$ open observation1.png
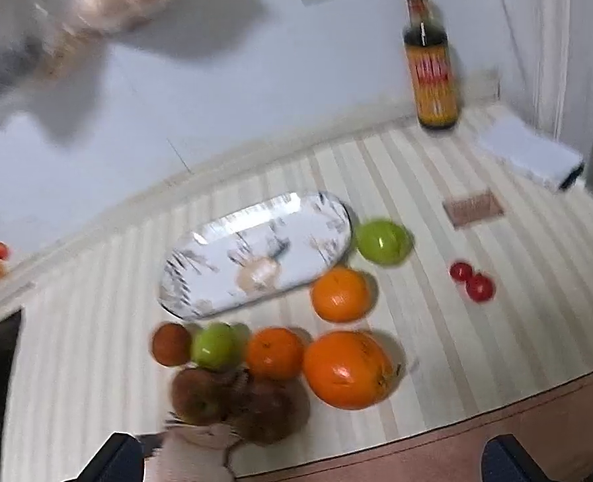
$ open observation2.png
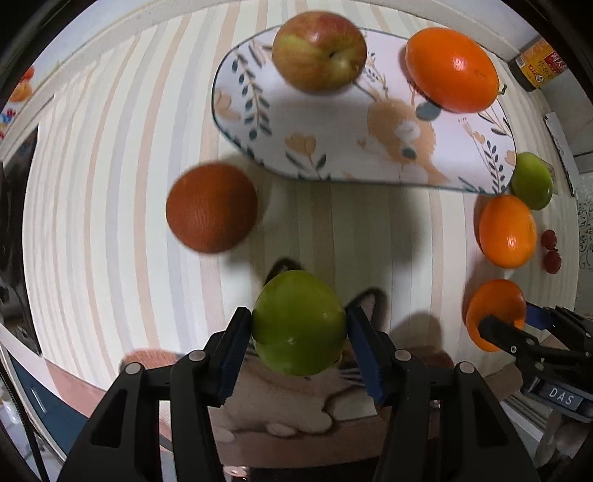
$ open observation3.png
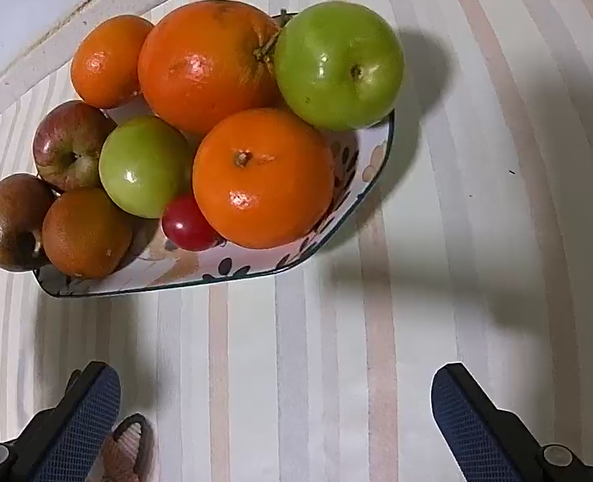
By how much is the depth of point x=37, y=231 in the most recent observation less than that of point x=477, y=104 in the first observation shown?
0.411 meters
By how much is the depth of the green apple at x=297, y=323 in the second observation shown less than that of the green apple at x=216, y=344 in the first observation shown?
0.330 meters
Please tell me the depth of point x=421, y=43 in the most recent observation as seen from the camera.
0.210 meters
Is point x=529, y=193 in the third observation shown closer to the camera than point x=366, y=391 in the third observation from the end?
yes
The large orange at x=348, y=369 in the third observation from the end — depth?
0.348 meters
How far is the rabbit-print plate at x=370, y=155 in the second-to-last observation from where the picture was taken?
0.140 meters
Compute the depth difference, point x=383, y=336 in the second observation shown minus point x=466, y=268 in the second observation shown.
-0.066 meters
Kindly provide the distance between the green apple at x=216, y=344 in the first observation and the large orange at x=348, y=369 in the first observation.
0.159 meters
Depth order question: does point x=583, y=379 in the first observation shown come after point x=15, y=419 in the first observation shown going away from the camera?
no
